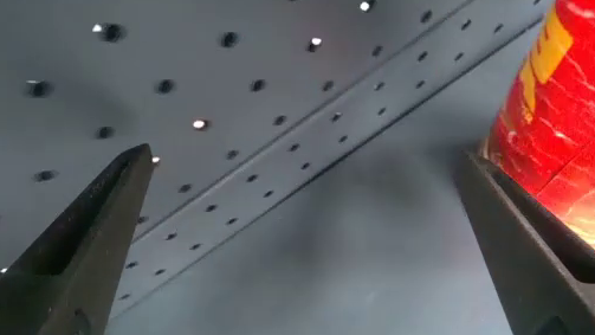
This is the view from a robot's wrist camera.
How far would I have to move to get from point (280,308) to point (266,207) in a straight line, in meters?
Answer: 0.05 m.
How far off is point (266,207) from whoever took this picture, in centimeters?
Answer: 22 cm.
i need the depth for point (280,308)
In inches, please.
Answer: 8 in.
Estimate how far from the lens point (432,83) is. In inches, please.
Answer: 8 in.
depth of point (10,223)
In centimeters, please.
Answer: 13 cm.
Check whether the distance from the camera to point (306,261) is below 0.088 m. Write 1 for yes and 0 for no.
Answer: 0
